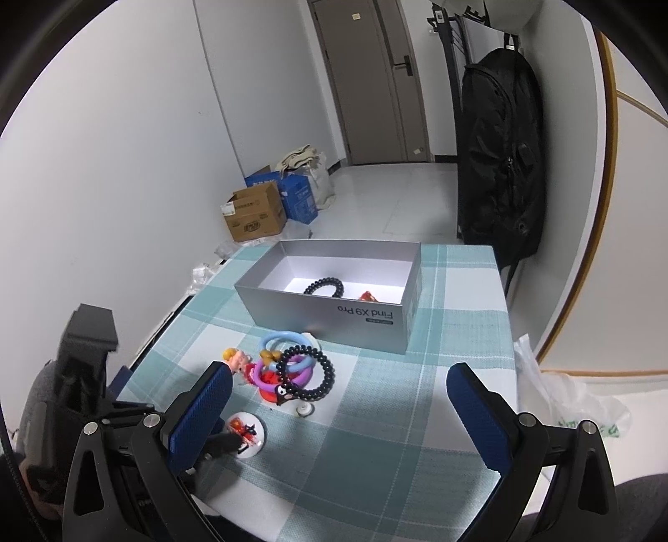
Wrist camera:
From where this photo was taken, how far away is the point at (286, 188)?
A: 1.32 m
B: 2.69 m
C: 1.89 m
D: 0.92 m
A
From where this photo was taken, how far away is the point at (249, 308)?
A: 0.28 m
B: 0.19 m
A
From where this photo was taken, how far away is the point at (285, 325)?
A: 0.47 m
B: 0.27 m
B
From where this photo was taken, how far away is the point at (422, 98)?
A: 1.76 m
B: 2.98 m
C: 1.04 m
A
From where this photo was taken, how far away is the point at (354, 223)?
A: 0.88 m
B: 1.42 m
B
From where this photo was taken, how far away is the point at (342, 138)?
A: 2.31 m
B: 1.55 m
A
